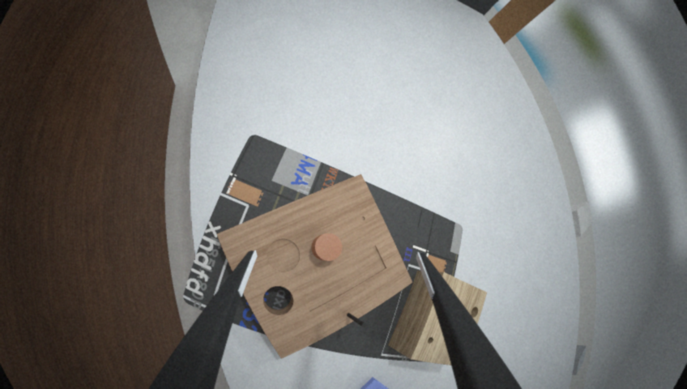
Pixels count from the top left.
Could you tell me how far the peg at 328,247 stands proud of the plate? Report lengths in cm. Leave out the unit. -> 2.3
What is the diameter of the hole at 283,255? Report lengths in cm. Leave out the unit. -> 3.9
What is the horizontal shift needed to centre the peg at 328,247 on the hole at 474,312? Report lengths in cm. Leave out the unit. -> 24.6
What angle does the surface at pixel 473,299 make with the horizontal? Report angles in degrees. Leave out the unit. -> 0
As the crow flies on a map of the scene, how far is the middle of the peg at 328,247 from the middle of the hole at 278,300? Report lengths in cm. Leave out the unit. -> 8.5
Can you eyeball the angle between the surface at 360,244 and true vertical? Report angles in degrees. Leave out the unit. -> 90
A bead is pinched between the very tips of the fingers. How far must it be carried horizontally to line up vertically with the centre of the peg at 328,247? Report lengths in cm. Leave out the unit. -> 3.2
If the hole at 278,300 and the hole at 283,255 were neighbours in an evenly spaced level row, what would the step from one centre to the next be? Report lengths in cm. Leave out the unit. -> 5.4
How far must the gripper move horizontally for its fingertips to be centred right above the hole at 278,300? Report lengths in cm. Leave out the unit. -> 6.0
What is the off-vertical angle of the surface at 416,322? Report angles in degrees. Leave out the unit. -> 0
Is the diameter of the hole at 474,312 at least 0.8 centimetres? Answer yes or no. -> Yes
